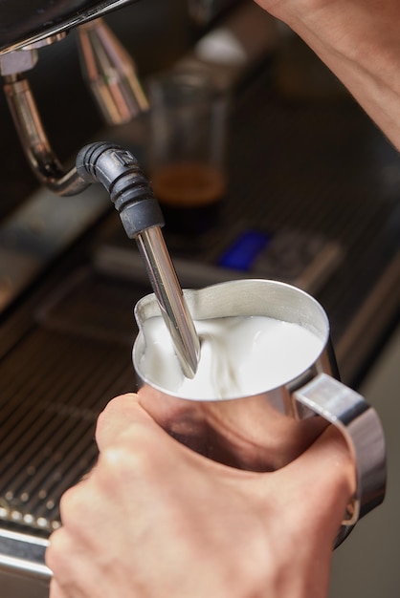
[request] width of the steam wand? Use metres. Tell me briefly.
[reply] Width-wise, the steam wand comes in at 0.010 meters.
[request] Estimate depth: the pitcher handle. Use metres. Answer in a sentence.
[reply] The distance from the camera to the pitcher handle comes out to 0.550 meters.
